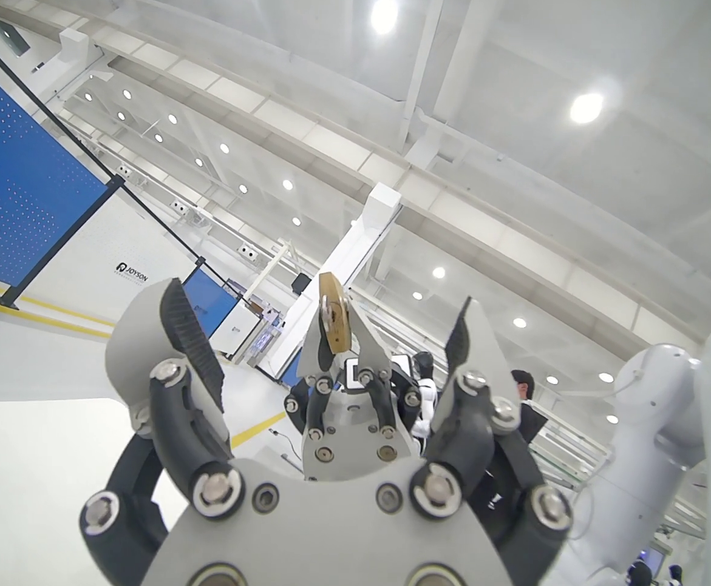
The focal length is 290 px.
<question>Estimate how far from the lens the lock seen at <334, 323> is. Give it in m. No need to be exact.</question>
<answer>0.2 metres</answer>
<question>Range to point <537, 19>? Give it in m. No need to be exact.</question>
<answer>3.0 metres</answer>
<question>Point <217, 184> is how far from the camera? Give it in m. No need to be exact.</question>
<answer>7.4 metres</answer>
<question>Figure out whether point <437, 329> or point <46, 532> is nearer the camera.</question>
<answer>point <46, 532></answer>
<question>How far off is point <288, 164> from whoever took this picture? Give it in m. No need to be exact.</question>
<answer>5.9 metres</answer>
